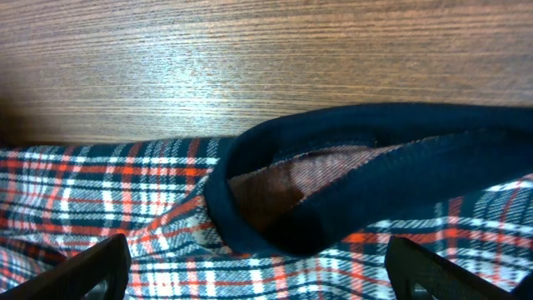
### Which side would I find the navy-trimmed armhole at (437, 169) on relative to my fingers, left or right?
Should be right.

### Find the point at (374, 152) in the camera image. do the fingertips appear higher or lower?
In the camera image, the fingertips appear lower than the point at (374, 152).

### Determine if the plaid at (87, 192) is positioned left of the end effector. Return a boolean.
true

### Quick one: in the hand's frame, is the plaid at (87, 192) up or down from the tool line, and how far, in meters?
Move the gripper 0.032m down.

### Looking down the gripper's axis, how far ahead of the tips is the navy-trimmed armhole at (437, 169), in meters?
0.024m forward.

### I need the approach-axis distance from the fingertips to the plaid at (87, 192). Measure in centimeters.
Approx. 8.1cm.

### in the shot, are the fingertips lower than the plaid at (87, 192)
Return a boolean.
True.

